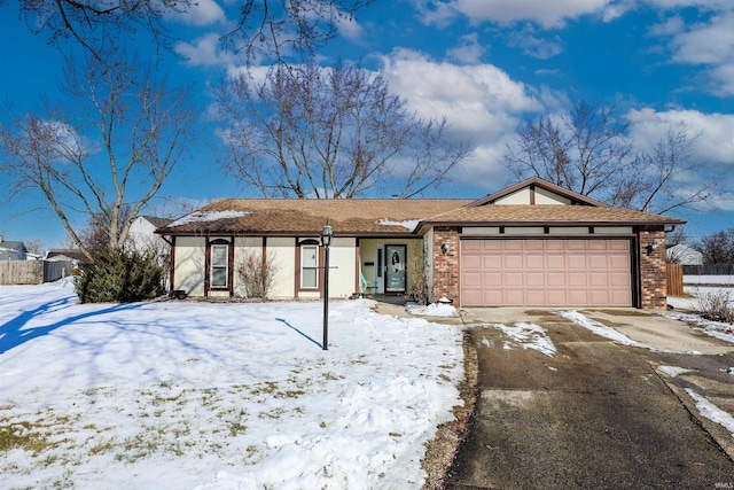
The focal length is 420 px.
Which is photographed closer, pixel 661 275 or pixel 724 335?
pixel 724 335

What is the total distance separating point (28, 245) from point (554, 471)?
96.8 meters

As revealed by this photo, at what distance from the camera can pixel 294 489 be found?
2740 mm

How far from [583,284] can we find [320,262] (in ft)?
27.7

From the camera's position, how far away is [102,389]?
15.3 ft

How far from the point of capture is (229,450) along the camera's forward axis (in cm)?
328

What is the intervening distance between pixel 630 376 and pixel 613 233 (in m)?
7.55

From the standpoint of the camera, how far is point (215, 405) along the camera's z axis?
4246mm

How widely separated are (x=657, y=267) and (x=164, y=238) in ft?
52.6

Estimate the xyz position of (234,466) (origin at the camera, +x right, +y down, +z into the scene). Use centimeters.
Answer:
(-96, 160, 301)

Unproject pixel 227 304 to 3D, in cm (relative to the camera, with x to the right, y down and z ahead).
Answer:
(-411, 176, 1224)

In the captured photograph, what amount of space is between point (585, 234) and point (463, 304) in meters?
3.96

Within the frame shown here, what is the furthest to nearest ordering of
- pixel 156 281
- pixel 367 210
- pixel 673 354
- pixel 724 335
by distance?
pixel 367 210 > pixel 156 281 > pixel 724 335 > pixel 673 354

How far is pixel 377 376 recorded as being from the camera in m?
5.28

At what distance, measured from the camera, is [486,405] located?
4.48 metres

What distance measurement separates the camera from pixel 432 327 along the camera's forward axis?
8.79 m

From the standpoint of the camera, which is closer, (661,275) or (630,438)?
(630,438)

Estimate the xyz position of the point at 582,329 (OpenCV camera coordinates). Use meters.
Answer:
(4.33, 1.71, 8.38)

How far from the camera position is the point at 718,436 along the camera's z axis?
369cm

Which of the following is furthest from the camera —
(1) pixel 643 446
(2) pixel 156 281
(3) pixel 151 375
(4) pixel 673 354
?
(2) pixel 156 281

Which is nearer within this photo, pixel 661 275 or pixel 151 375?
pixel 151 375

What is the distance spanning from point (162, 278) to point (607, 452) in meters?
14.7

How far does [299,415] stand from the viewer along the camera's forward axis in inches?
157
